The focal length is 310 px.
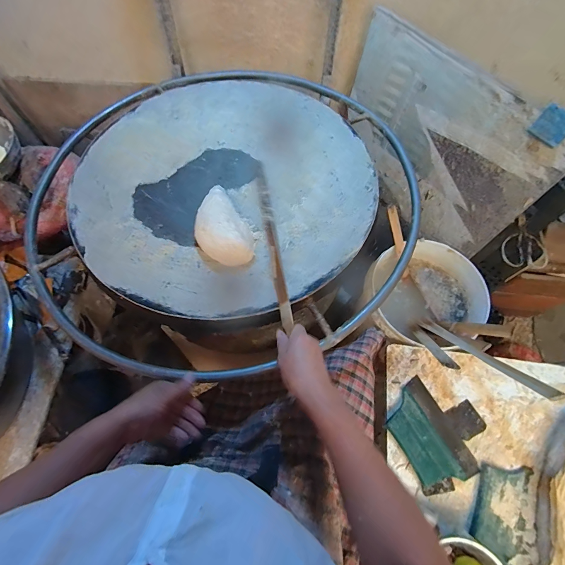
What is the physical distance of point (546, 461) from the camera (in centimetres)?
58.7

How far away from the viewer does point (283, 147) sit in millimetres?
684

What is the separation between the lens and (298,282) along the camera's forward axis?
552 mm

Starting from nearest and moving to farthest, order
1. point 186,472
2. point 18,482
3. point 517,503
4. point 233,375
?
1. point 186,472
2. point 18,482
3. point 233,375
4. point 517,503

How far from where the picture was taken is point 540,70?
899 millimetres

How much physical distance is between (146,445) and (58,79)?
119.7cm

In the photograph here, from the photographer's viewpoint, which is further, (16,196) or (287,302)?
(16,196)

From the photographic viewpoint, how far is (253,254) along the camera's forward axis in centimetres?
56.4

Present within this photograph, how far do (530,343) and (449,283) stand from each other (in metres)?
0.878

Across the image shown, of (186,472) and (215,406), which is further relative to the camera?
(215,406)

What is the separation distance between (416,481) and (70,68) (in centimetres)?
149.5

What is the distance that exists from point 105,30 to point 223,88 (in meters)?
0.482

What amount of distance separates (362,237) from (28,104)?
4.177 feet

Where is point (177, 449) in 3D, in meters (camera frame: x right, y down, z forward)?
(-0.204, 0.323, 0.592)

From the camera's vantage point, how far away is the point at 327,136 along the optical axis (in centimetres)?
71.5

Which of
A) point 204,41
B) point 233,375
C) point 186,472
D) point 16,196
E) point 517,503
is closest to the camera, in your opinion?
point 186,472

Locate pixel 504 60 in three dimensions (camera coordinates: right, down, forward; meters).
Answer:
(0.637, -0.637, 0.877)

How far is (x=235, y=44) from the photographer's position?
883 millimetres

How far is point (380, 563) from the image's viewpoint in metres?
0.293

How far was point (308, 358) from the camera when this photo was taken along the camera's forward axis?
41.5cm

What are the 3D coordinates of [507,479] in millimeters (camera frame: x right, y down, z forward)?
(424, 373, 578)

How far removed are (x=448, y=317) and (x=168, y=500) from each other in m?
0.749

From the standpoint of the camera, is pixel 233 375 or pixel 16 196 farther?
pixel 16 196
